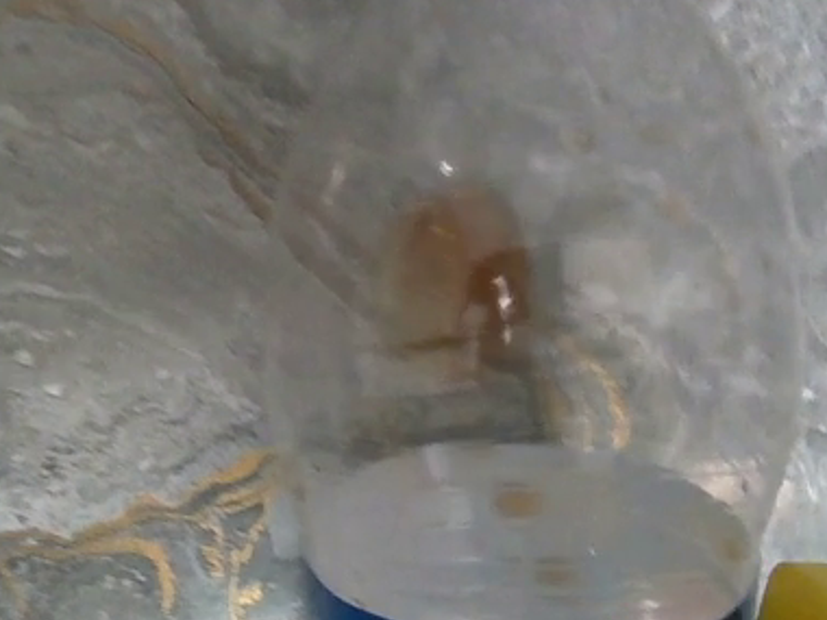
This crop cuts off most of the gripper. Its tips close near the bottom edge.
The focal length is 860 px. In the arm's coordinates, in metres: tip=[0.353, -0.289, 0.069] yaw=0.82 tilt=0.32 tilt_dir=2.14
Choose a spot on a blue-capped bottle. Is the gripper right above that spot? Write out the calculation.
Blue-capped bottle: pixel (536, 333)
Where the gripper would land: (338, 611)
Offset right in the image: about 0.037 m
Offset up in the image: about 0.021 m
Image right, in the arm's axes = (cos(yaw), sin(yaw)) = (cos(0.82), sin(0.82)) = (0.682, 0.731)
Image up, in the arm's axes = (-sin(yaw), cos(yaw)) = (-0.731, 0.682)
Move = offset right * image right + offset up * image up = 0.037 * (0.682, 0.731) + 0.021 * (-0.731, 0.682) = (0.010, 0.041) m
New position = tip + move = (0.353, -0.289) + (0.010, 0.041) = (0.363, -0.248) m
Distance to move = sqrt(0.010^2 + 0.041^2) = 0.042 m
Lined up (within 0.02 m)? 0.042 >= 0.02, so no
